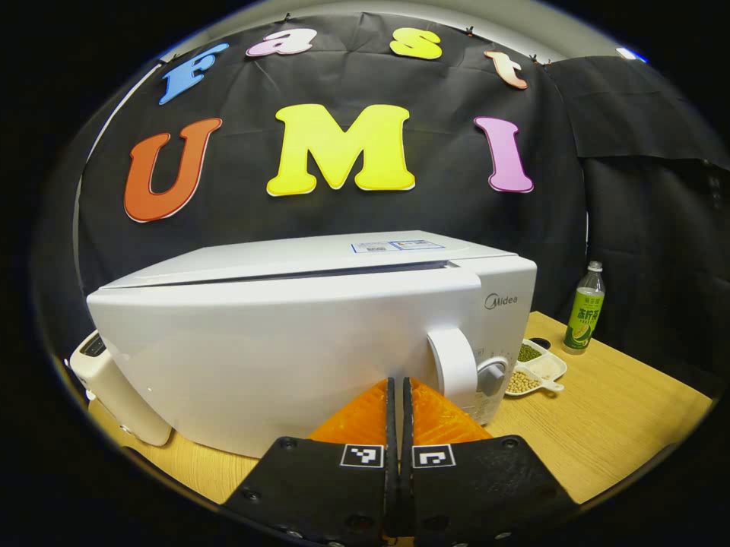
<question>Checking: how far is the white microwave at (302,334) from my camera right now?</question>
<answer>The camera's distance to the white microwave at (302,334) comes out to 12.1 cm.</answer>
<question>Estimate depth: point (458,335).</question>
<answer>The distance between the lens and point (458,335) is 12.8 cm.</answer>
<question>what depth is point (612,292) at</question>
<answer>Point (612,292) is at a depth of 48.6 cm.</answer>
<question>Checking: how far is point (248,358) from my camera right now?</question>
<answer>Along the camera's viewing axis, point (248,358) is 12.0 cm out.</answer>
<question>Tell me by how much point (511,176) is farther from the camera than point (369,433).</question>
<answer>Measured from the camera, point (511,176) sits behind point (369,433) by 44.9 cm.</answer>
